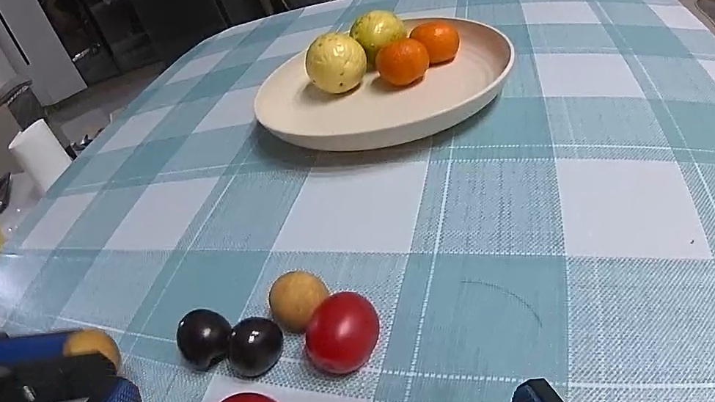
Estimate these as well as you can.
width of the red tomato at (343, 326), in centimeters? Looks like 2.6 cm.
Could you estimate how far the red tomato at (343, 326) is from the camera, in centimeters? It's about 16.3 cm away.
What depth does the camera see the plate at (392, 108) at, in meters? Around 0.299 m.
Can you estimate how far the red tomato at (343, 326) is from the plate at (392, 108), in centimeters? The distance is about 19.2 cm.
